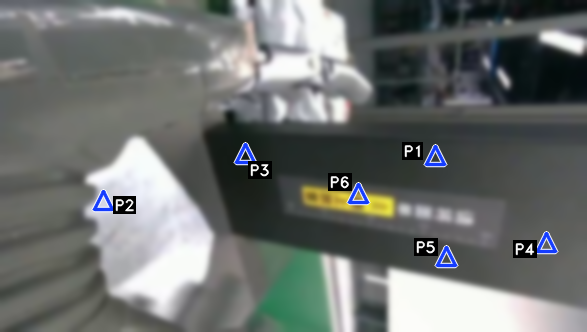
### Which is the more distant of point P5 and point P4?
point P5

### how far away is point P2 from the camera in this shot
23.9 cm

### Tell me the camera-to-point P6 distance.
27.5 cm

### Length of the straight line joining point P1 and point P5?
9.9 cm

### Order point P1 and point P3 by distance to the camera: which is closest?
point P1

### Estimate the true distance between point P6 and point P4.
14.5 cm

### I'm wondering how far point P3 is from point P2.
13.5 cm

